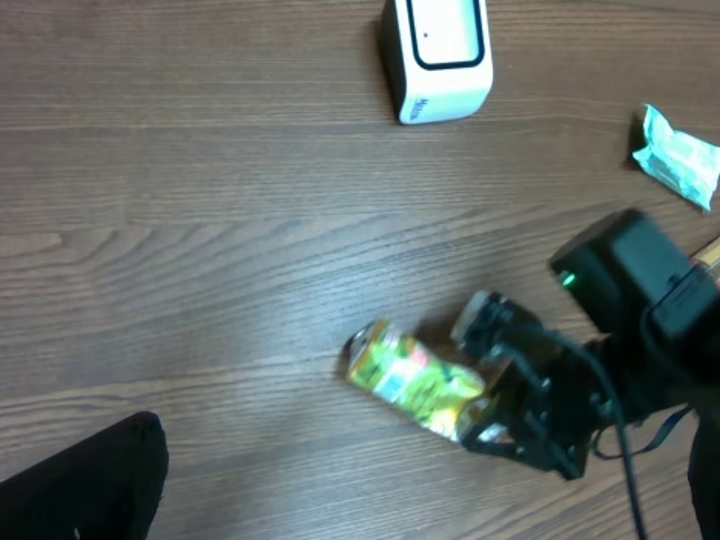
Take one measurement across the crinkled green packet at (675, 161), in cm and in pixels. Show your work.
Actual size ≈ 6.4 cm
Edge pixels: (663, 183), (690, 137)
Apparent size = √((690 − 663)² + (183 − 137)²) = 53 px
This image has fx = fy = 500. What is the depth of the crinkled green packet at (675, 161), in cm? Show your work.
Depth = focal length × actual size / apparent size = 500 × 6.4 / 53 = 60.4 cm
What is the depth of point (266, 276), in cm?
43.2
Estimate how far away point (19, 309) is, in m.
0.373
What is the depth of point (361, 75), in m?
0.498
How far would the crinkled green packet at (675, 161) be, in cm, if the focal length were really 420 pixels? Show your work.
Depth = focal length × actual size / apparent size = 420 × 6.4 / 53 = 50.7 cm
